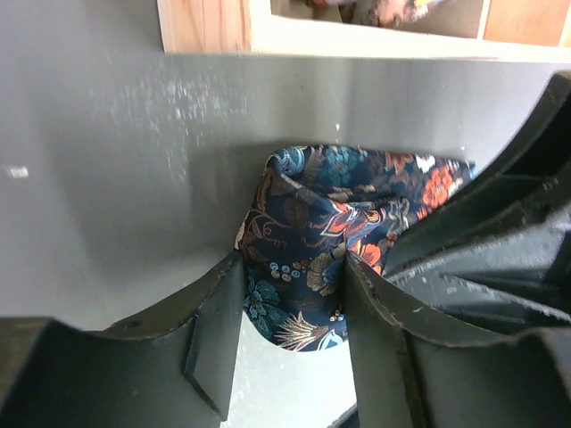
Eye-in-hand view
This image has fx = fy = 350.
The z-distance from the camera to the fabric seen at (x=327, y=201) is 5.1 in.
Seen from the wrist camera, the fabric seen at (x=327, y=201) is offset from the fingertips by 0.5 in right.
